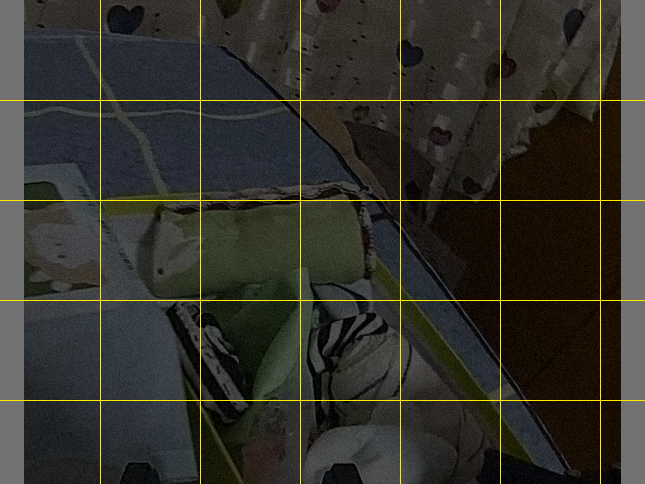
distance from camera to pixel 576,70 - 91.3 cm.
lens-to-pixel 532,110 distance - 93.9 cm.
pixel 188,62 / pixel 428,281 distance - 33.3 cm.
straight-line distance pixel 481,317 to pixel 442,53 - 54.3 cm.
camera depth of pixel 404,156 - 101.5 cm.
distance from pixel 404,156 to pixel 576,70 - 35.7 cm.
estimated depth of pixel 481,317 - 116.0 cm.
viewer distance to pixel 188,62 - 55.4 cm.
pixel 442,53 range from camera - 91.2 cm.
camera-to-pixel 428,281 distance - 39.9 cm.
